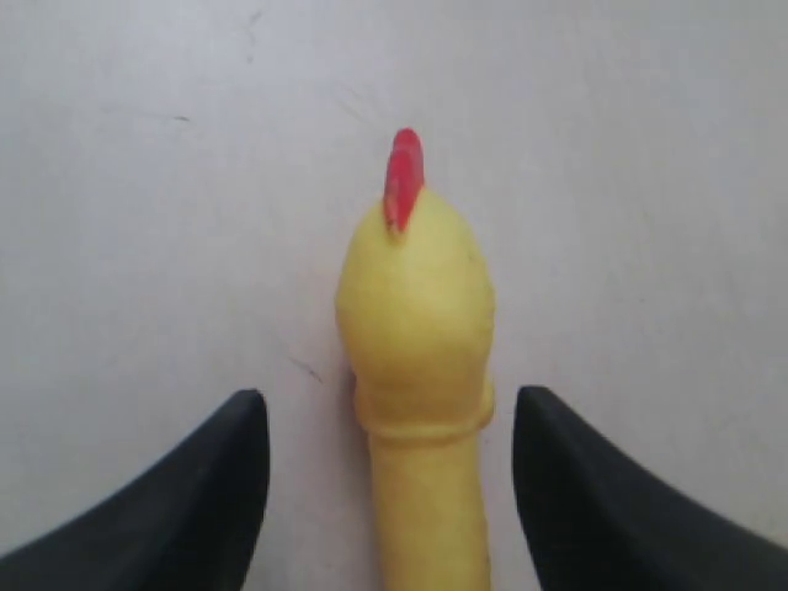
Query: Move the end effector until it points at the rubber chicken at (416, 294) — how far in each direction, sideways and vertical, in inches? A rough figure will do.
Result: Right: 0 inches and up: 1 inch.
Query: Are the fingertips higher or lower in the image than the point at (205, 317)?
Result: The fingertips are lower in the image.
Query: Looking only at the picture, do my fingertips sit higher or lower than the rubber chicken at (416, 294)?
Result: The fingertips are lower in the picture.
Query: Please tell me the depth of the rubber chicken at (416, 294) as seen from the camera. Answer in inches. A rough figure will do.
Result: Approximately 5 inches.
